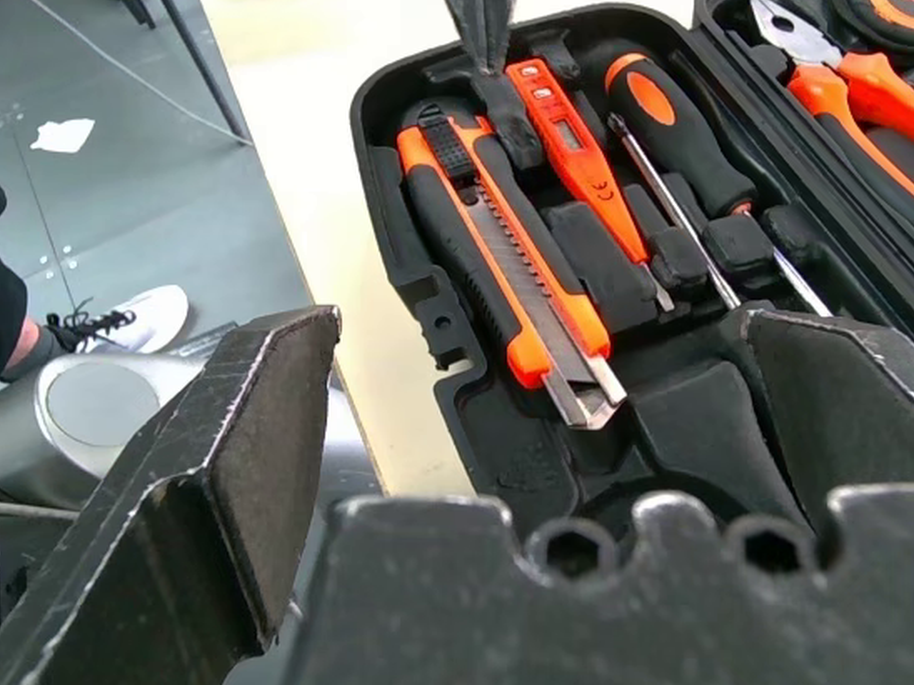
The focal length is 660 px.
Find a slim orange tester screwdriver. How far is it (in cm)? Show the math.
Location: (582, 165)
Edges: (574, 195), (614, 175)
Span in pixels = √((614 - 574)² + (195 - 175)²) = 45 px
Actual span ≈ 1.6 cm
Distance from the camera = focal length × actual span / span in pixels = 660 × 1.6 / 45 = 23.5 cm
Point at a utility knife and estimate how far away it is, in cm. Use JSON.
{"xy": [511, 260], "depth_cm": 21.5}
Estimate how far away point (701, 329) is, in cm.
21.2
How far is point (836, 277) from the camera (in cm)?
21.1
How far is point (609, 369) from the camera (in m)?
0.189
